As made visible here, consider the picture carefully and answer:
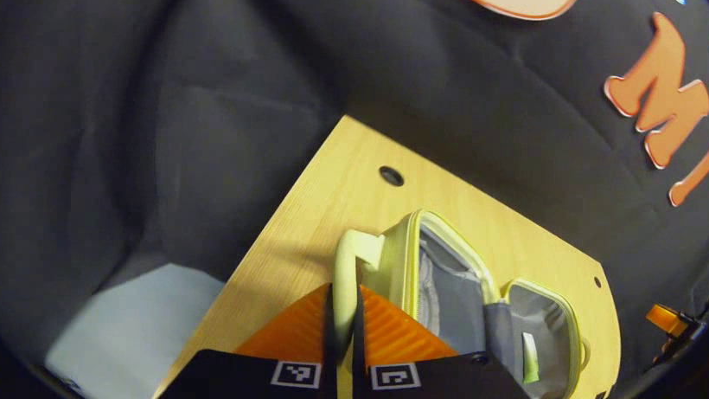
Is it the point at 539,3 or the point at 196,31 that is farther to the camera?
the point at 196,31

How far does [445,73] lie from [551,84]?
8.74 inches

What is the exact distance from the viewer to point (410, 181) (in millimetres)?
593

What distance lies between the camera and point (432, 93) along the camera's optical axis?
49.5 centimetres

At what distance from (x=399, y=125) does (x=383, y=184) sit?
0.525 feet

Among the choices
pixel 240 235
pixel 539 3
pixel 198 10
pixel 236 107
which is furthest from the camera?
pixel 240 235

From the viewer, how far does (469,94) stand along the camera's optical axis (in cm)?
47.4

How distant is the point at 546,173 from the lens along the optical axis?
1.864 ft

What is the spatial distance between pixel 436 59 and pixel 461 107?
12.6 centimetres

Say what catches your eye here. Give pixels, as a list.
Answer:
- small soft suitcase (486, 292)

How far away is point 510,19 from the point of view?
0.324 metres

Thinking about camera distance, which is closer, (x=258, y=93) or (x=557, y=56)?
(x=557, y=56)

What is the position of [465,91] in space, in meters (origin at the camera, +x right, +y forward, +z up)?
(0.221, 0.471, 0.234)

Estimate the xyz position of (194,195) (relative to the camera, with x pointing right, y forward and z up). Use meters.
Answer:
(-0.477, 0.728, 0.003)

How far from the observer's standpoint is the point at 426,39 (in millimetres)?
407

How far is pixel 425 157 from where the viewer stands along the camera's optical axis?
25.27 inches

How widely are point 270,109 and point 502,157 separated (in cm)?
56.6

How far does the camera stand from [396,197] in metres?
0.538
